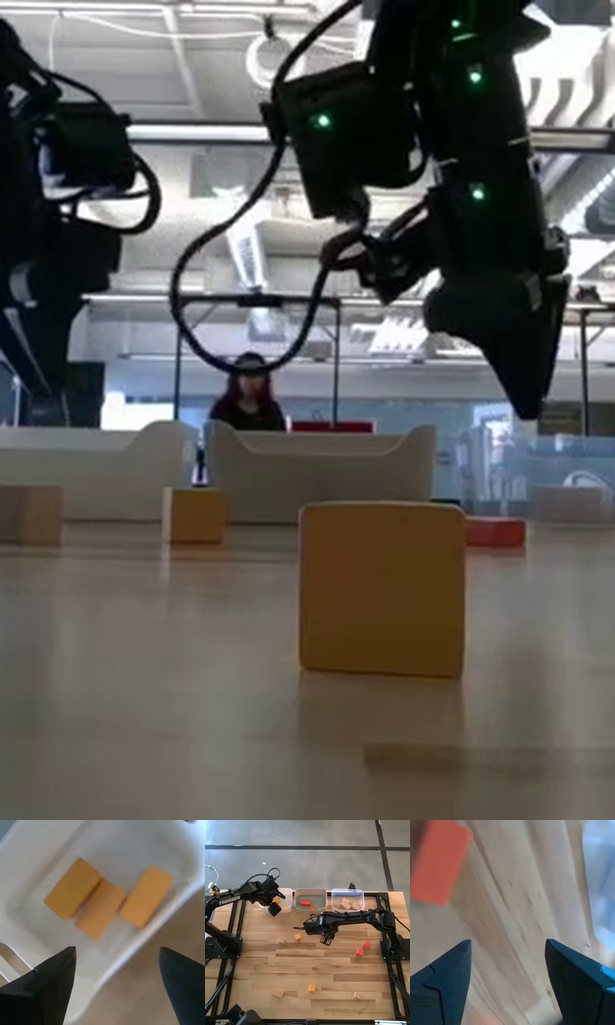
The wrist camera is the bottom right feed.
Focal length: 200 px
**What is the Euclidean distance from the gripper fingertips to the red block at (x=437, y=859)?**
about 8.1 cm

